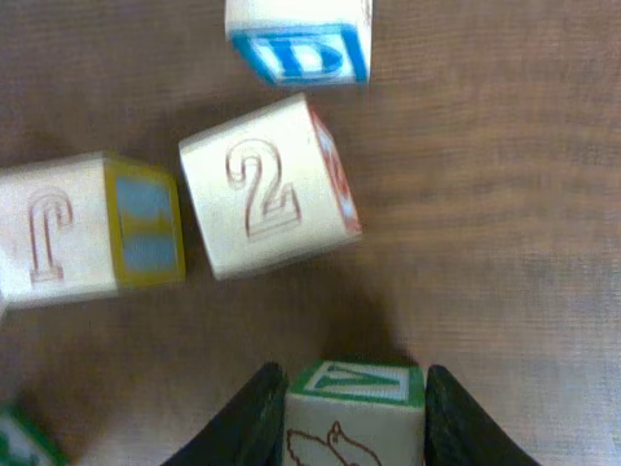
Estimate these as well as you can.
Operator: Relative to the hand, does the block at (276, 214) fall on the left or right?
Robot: left
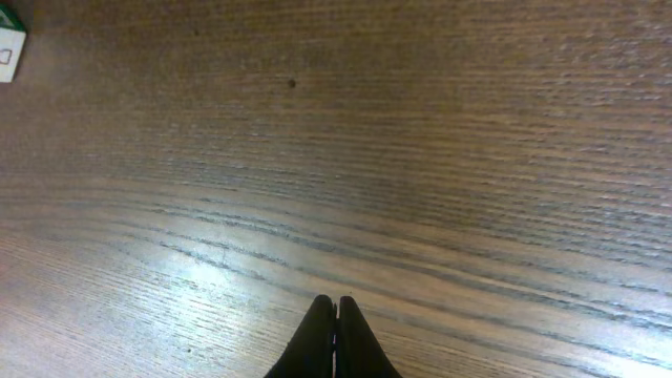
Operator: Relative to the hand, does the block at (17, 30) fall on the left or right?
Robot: left
